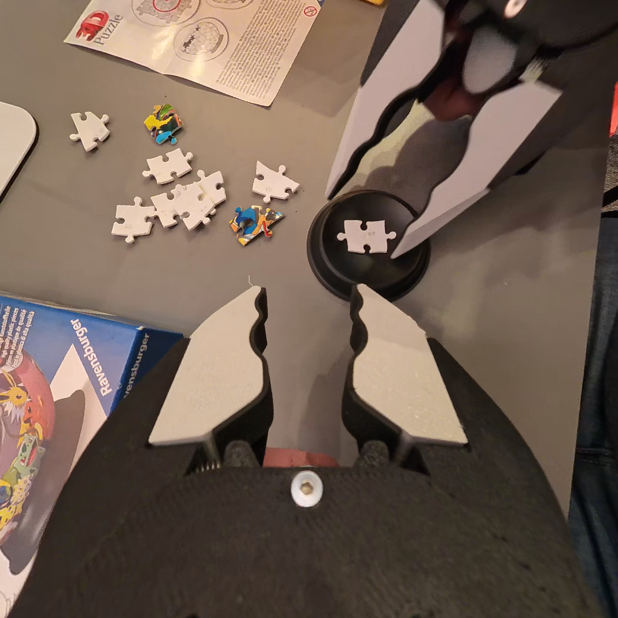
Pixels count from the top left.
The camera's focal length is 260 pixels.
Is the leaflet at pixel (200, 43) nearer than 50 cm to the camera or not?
Yes
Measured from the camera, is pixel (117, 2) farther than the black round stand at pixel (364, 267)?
Yes
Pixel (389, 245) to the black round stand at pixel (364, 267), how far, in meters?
0.026 m
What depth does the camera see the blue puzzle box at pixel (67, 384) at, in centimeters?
13.5 cm
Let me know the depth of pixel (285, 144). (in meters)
0.215 m
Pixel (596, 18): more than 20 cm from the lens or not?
No
